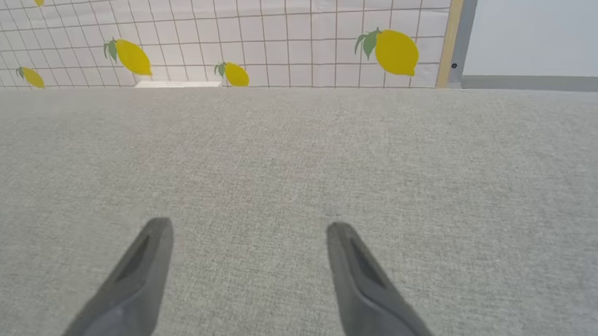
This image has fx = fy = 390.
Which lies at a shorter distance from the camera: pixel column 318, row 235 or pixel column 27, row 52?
pixel column 318, row 235
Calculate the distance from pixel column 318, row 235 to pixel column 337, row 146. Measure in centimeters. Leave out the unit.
8.3
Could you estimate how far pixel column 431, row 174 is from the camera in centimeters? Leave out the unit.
23.1
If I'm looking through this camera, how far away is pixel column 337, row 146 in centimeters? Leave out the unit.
25.9
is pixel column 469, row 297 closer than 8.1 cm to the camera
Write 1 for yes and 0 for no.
0
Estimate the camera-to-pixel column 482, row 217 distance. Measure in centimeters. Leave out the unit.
20.1
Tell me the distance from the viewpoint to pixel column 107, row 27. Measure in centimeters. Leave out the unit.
86.3
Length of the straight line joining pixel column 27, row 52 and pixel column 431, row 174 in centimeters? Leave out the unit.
109.4
